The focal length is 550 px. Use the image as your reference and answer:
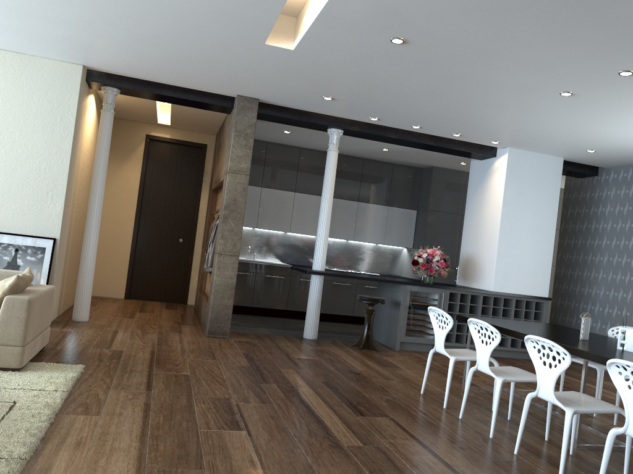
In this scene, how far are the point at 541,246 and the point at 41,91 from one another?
6.83 metres

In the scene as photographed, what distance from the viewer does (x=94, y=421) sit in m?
3.36

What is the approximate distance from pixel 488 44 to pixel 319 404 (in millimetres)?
3152

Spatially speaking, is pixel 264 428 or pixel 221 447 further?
pixel 264 428

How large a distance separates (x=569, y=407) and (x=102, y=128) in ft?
19.3

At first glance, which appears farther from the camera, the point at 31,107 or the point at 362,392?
the point at 31,107

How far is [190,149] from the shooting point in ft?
31.3

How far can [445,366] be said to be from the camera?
6660 mm

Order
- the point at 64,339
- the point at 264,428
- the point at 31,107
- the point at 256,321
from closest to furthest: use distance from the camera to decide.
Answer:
1. the point at 264,428
2. the point at 64,339
3. the point at 31,107
4. the point at 256,321

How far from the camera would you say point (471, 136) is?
7.43m

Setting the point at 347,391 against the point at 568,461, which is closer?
the point at 568,461

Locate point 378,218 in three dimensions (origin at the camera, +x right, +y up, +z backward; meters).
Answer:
(1.14, 0.34, -10.13)

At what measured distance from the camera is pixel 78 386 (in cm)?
403

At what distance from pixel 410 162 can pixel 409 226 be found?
120cm

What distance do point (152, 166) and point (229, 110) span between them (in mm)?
2765

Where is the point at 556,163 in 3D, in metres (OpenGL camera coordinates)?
(3.50, 1.08, -8.00)

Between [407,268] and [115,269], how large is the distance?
5261 mm

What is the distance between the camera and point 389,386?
5260 mm

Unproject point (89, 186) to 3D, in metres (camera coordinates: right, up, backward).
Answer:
(-3.31, 0.74, -8.01)

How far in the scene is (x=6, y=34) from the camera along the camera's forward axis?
5.53m

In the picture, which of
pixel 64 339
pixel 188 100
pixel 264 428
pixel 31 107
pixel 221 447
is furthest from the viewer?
pixel 188 100

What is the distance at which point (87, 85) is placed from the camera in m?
6.73

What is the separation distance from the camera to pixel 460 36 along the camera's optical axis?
4263 millimetres
